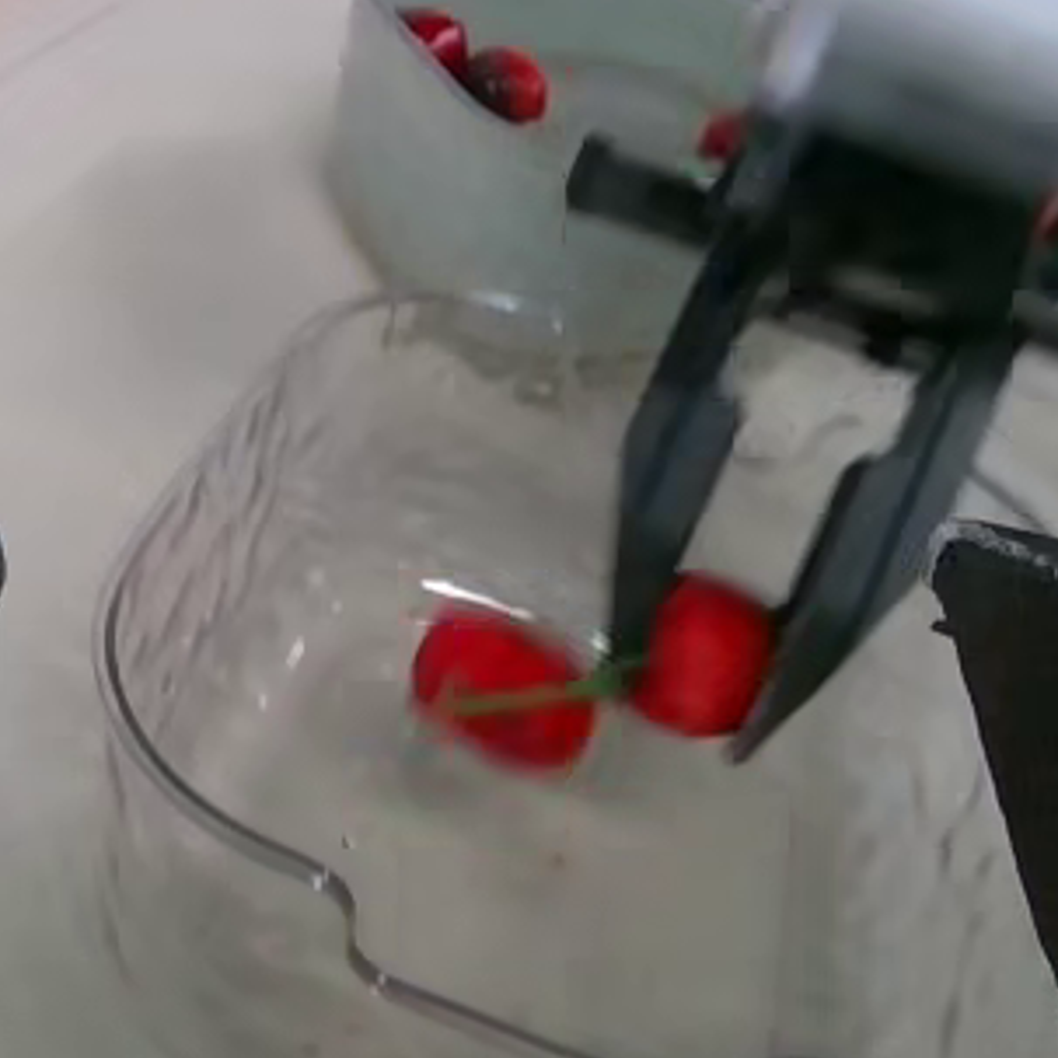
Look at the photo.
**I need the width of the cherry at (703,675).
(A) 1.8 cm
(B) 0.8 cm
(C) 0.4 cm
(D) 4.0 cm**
A

